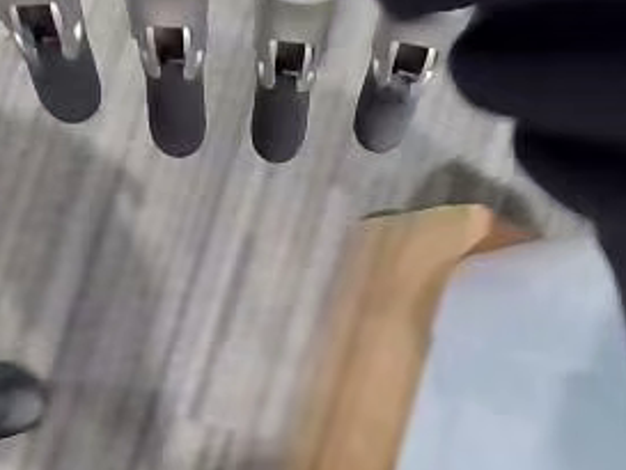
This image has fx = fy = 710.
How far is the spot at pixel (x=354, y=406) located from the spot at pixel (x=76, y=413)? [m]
0.248m

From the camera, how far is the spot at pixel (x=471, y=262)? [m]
0.575m

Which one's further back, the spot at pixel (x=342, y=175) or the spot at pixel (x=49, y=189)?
The spot at pixel (x=342, y=175)

